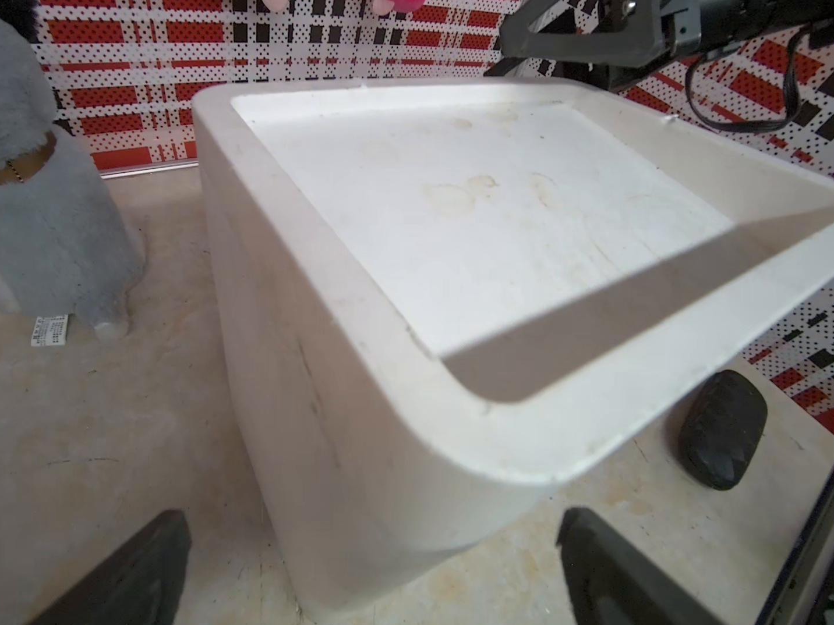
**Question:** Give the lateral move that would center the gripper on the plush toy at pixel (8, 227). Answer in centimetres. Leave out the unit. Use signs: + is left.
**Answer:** 28.2

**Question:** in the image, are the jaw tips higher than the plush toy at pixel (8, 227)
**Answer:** no

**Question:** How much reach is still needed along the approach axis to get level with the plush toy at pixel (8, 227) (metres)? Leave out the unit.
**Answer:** 0.234

